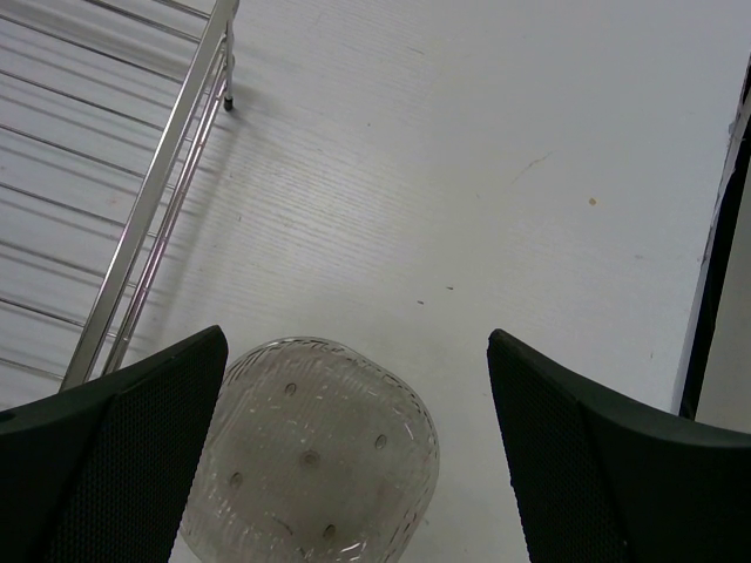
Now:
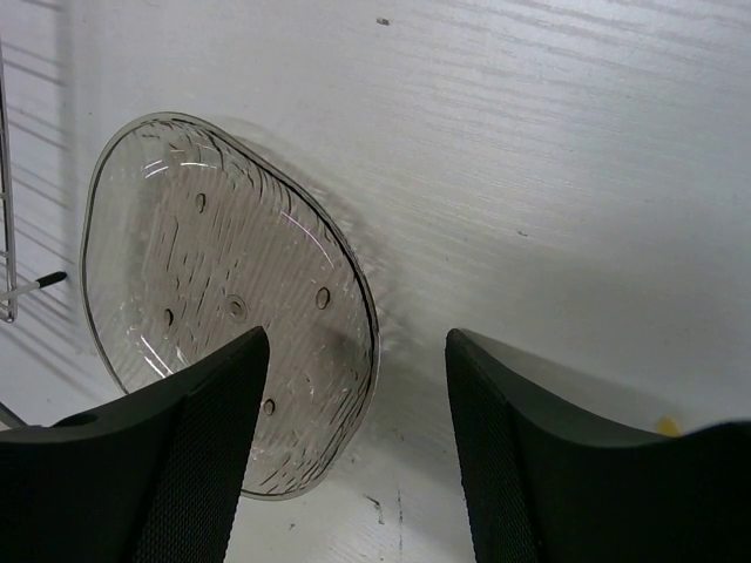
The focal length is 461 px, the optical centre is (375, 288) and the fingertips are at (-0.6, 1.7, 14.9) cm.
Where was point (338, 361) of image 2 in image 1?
[391, 487]
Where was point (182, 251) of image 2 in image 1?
[262, 426]
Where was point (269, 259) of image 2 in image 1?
[341, 422]
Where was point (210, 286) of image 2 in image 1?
[285, 448]
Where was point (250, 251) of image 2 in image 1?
[327, 417]
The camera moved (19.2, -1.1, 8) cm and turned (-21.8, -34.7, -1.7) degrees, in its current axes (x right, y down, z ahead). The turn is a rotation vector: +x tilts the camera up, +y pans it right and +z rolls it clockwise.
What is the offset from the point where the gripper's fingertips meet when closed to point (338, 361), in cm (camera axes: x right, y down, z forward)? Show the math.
Match in image 1: (391, 487)
Lens distortion: small
Corrected for the turn = (391, 487) rotated by (21.8, 34.7, 1.7) degrees = (699, 322)
Parallax in x = 699 - 338 = 361 px
Pixels from centre = 699 - 375 = 324 px
Depth = (focal length * move right - pixels from centre * move ahead) / parallax = (461 * 19.2 - 324 * 8) / 361 = (8851.2 - 2592) / 361 = 6259.2 / 361 = 17.3 cm
Right of the camera = (x - centre x) * depth / focal length = (338 - 375) * 17.3 / 461 = -1.4 cm
Down from the camera = (y - centre y) * depth / focal length = (361 - 288) * 17.3 / 461 = 2.7 cm
From the fingertips = (right, down, depth) - fingertips = (-1.4, 2.7, 17.3) - (-0.6, 1.7, 14.9) = (-0.8, 1.0, 2.4) cm
Between the fingers? no
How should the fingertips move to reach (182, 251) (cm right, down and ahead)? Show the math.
Match in image 1: (262, 426)
Lens distortion: small
Corrected for the turn = (262, 426) rotated by (21.8, 34.7, 1.7) degrees = (552, 244)
Parallax in x = 552 - 182 = 370 px
Pixels from centre = 552 - 375 = 177 px
Depth = (focal length * move right - pixels from centre * move ahead) / parallax = (461 * 19.2 - 177 * 8) / 370 = (8851.2 - 1416) / 370 = 7435.2 / 370 = 20.1 cm
Right of the camera = (x - centre x) * depth / focal length = (182 - 375) * 20.1 / 461 = -8.4 cm
Down from the camera = (y - centre y) * depth / focal length = (251 - 288) * 20.1 / 461 = -1.6 cm
From the fingertips = (right, down, depth) - fingertips = (-8.4, -1.6, 20.1) - (-0.6, 1.7, 14.9) = (-7.8, -3.3, 5.2) cm
Between the fingers? no
